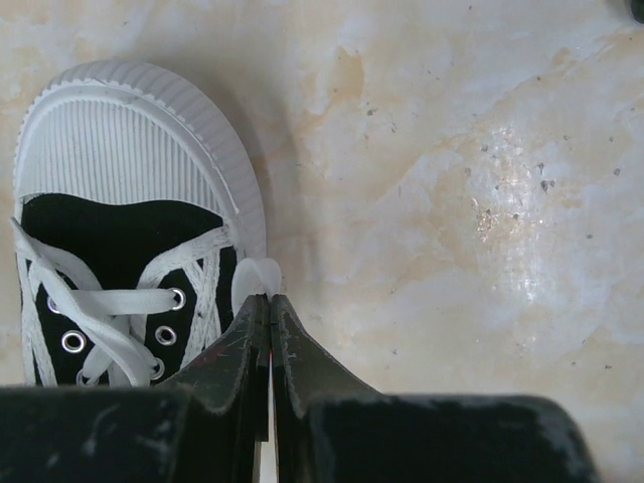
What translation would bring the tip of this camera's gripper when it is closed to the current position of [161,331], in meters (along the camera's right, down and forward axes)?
(-0.042, 0.012, 0.009)

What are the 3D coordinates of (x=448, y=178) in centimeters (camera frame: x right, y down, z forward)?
(5.0, -2.5, 18.1)

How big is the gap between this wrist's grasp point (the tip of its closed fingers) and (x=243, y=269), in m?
0.02

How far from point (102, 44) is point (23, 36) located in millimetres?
41

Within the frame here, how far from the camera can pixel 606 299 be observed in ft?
0.61

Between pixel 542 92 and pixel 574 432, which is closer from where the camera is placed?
pixel 574 432

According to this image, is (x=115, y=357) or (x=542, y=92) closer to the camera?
(x=115, y=357)

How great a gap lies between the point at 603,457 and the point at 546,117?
14.9 cm

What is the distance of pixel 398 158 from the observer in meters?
0.18

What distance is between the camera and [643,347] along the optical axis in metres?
0.19

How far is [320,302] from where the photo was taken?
19.9cm

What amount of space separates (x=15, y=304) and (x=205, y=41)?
17.2cm

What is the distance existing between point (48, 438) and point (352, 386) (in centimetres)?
5.5

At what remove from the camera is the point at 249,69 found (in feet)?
0.59

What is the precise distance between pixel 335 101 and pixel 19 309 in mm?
198

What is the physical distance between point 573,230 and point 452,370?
0.251ft

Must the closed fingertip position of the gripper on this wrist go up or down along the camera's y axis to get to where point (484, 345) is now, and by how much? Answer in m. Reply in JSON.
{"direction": "down", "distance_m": 0.024}

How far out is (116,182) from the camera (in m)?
0.15

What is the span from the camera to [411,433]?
0.03 m

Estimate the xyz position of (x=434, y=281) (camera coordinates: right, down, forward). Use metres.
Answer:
(0.047, 0.017, 0.191)

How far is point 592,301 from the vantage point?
18.5 cm

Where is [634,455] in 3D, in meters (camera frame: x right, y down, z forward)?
(0.133, 0.092, 0.198)

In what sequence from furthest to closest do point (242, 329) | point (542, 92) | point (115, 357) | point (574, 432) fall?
point (542, 92) > point (115, 357) > point (242, 329) > point (574, 432)

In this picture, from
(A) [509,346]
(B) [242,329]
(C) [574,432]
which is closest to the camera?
(C) [574,432]

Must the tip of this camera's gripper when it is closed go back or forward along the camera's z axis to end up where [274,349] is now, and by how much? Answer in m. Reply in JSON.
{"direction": "back", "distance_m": 0.049}

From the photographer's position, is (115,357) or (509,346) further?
(509,346)

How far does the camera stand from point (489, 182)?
0.589ft
